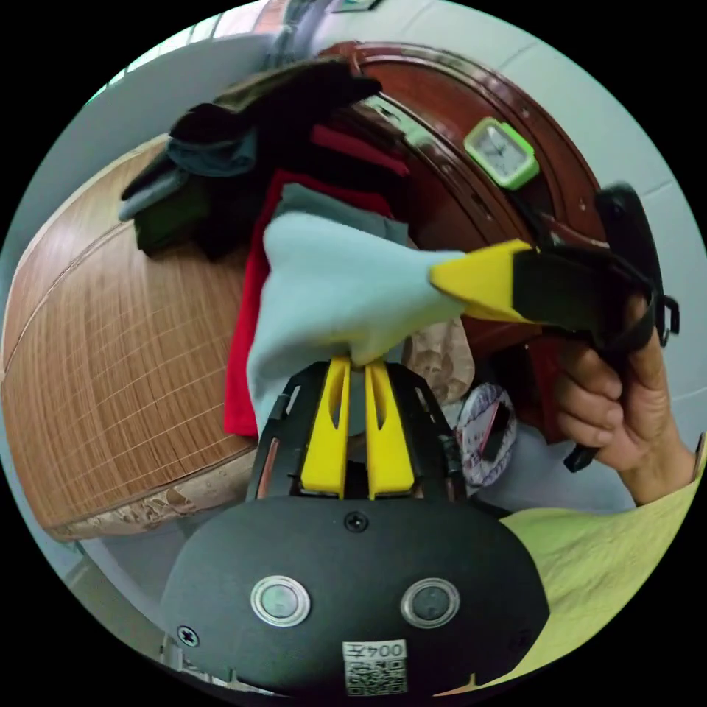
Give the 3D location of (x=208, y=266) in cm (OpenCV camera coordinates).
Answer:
(-41.8, -26.5, 46.8)

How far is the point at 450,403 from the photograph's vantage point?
0.64m

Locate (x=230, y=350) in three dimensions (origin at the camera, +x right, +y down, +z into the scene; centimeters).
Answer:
(-29.7, -2.2, 44.5)

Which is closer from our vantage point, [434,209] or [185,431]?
[185,431]

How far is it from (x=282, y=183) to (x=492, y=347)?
82.0 centimetres

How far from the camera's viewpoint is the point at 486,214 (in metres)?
0.47

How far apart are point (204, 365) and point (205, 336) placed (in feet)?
0.25

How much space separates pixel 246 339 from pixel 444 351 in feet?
1.84

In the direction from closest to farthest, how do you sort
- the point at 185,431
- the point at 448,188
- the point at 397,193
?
the point at 185,431
the point at 448,188
the point at 397,193

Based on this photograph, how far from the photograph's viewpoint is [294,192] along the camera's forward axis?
1.388 feet

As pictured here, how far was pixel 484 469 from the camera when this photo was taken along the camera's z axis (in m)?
0.66

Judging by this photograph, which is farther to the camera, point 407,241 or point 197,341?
point 407,241

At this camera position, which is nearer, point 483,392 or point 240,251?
point 240,251

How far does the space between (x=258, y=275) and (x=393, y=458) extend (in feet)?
1.70

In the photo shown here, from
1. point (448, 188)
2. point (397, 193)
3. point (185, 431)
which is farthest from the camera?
point (397, 193)

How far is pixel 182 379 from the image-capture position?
39.6 centimetres

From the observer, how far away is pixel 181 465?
35.1 centimetres

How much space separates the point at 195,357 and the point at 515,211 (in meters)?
1.01

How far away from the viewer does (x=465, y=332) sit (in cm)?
62.2

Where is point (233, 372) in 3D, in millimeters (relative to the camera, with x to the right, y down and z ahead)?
(-274, 27, 424)

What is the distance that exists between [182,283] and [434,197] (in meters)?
0.84

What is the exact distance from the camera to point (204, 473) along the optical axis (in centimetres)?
36.5

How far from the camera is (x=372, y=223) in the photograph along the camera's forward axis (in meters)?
0.53
